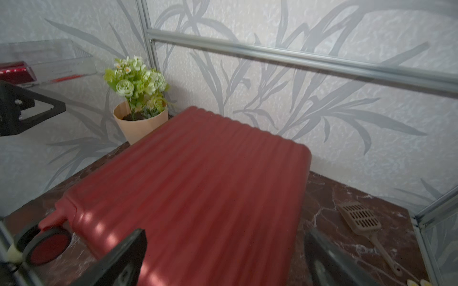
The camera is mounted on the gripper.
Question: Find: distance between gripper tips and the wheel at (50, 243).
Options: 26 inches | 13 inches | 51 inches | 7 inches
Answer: 13 inches

